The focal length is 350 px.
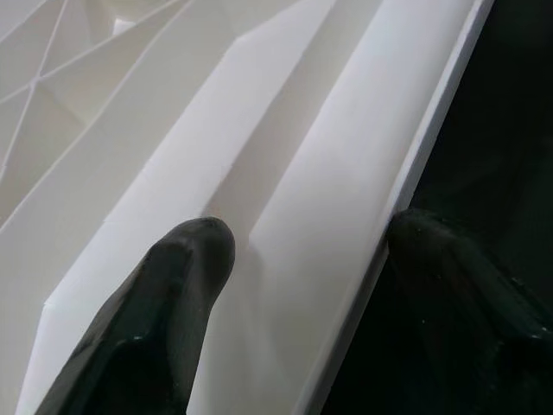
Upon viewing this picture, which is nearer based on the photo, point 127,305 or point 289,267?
point 127,305

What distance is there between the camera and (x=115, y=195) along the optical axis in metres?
0.15

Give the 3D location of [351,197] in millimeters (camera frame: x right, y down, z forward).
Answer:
(25, -3, 125)

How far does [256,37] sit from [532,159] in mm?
133

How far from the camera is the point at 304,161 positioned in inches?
5.47

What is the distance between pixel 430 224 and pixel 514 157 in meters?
0.07

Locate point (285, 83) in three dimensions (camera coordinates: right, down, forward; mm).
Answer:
(3, -51, 145)

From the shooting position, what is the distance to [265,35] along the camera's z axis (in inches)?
6.76

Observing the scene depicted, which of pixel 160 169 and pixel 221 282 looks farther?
pixel 160 169

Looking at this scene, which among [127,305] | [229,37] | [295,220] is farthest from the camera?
[229,37]

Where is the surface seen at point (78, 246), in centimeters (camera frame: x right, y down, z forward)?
(-8.6, 1.7, 15.0)

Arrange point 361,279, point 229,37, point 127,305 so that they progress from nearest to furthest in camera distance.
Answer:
point 127,305 < point 361,279 < point 229,37

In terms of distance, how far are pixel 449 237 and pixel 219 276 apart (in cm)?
5.5

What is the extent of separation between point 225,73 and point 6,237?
118 mm

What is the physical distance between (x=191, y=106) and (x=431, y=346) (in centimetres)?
14.7

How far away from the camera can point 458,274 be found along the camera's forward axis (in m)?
0.07

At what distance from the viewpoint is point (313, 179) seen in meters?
0.13

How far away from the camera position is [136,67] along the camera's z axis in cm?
14.7

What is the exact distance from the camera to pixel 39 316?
0.465ft

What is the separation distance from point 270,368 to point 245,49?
0.15m

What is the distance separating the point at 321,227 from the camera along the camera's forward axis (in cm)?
12.3

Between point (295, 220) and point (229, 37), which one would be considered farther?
point (229, 37)

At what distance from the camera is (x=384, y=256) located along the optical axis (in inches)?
3.76
